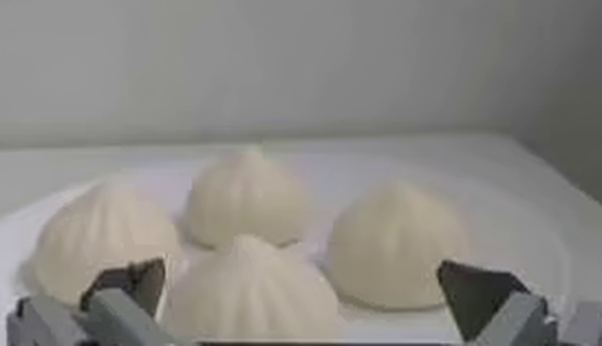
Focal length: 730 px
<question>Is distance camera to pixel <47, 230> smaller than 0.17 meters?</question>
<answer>nope</answer>
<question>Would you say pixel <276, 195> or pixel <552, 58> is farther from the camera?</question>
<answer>The farther one is pixel <552, 58>.</answer>
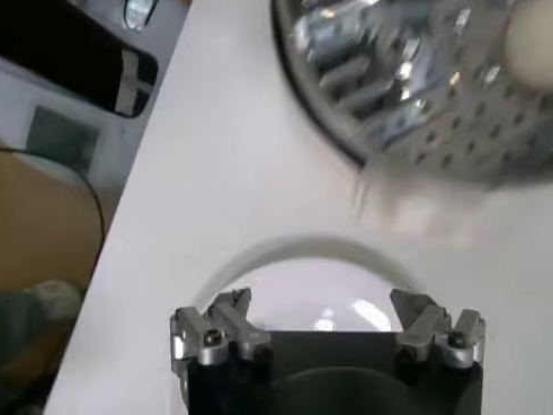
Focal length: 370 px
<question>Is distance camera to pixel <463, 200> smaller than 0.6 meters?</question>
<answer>yep</answer>
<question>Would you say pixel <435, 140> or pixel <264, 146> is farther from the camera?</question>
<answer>The farther one is pixel <264, 146>.</answer>
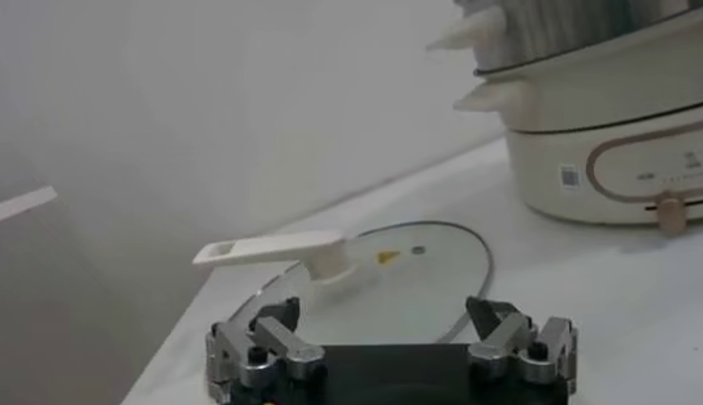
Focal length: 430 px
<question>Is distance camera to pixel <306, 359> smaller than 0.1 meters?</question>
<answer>nope</answer>
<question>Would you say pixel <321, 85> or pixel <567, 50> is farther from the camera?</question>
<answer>The farther one is pixel <321, 85>.</answer>
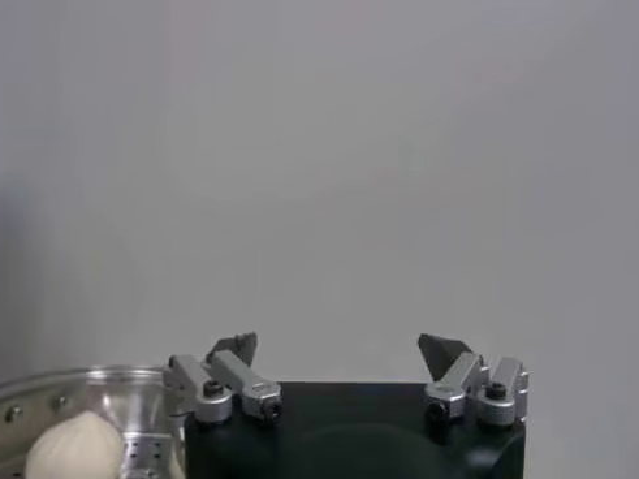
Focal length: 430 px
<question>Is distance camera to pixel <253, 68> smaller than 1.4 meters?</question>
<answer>yep</answer>
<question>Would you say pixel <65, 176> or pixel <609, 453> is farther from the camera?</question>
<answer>The farther one is pixel <65, 176>.</answer>
